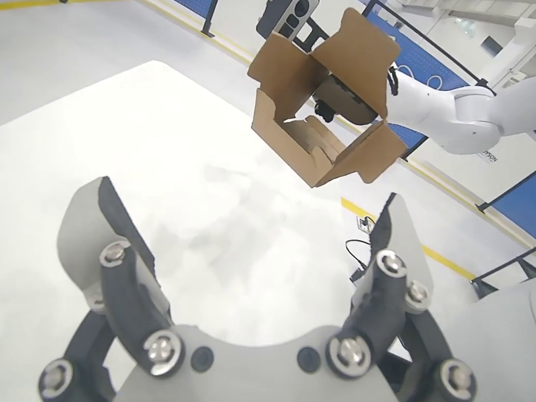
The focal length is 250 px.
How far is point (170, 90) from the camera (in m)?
0.578
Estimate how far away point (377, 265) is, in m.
0.082
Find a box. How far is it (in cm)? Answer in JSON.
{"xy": [361, 52], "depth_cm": 14.7}
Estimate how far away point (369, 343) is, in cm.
6.0
